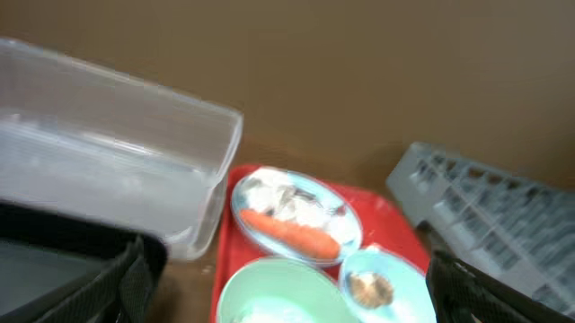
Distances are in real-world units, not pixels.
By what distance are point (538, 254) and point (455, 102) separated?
32.7cm

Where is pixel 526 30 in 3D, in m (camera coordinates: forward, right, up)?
(0.535, 0.443, 0.246)

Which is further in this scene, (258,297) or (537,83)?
(537,83)

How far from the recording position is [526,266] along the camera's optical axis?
1.099 ft

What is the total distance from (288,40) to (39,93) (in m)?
0.39

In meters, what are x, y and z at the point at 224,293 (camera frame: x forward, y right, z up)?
(0.232, -0.051, -0.105)

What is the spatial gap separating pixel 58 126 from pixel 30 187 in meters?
0.13

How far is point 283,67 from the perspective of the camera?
0.56 metres

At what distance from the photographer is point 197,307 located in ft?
0.86

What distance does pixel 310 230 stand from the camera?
1.166ft

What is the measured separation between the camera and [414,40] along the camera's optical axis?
539mm

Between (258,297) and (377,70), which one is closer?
(258,297)

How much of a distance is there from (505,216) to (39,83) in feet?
2.90

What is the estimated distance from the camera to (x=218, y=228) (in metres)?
0.35

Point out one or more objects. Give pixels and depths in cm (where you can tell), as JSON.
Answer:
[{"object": "clear tub", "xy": [107, 170]}, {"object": "carrot", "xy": [287, 231], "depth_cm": 35.1}]

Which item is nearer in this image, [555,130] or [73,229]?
[73,229]

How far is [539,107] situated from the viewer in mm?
617

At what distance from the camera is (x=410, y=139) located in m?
0.64
